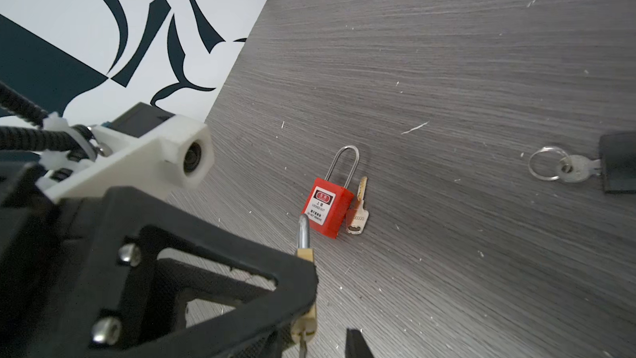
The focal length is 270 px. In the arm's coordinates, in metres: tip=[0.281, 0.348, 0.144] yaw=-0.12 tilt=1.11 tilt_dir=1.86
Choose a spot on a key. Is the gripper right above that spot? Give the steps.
Key: pixel (357, 216)
Where the gripper would land: (311, 343)
Offset right in the picture ≈ -0.044 m (measured parallel to the ground, though from here the point appears right of the landing spot)
Offset up in the picture ≈ 0.097 m
Picture right, in the arm's axes = (cos(yaw), sin(yaw)) = (cos(-0.12), sin(-0.12)) = (0.993, -0.120)
Picture up, in the arm's axes = (-sin(yaw), cos(yaw)) = (0.120, 0.993)
Move = offset right × picture right + offset up × picture up = -0.044 × (0.993, -0.120) + 0.097 × (0.120, 0.993) = (-0.032, 0.102) m
Target = tip + move = (0.281, 0.348) + (-0.032, 0.102) = (0.249, 0.450) m
Distance to move = √((-0.032)² + 0.102²) = 0.107 m
Lined up (within 0.02 m)? 0.107 ≥ 0.02, so no
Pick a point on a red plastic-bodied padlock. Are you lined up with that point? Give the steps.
Red plastic-bodied padlock: pixel (330, 198)
Where the gripper would land: (311, 343)
Offset right in the picture ≈ -0.060 m (measured parallel to the ground, though from here the point appears right of the landing spot)
Offset up in the picture ≈ 0.113 m
Picture right, in the arm's axes = (cos(yaw), sin(yaw)) = (cos(-0.12), sin(-0.12)) = (0.993, -0.120)
Picture up, in the arm's axes = (-sin(yaw), cos(yaw)) = (0.120, 0.993)
Move = offset right × picture right + offset up × picture up = -0.060 × (0.993, -0.120) + 0.113 × (0.120, 0.993) = (-0.046, 0.119) m
Target = tip + move = (0.281, 0.348) + (-0.046, 0.119) = (0.235, 0.467) m
Distance to move = √((-0.046)² + 0.119²) = 0.128 m
Lined up (within 0.02 m)? 0.128 ≥ 0.02, so no
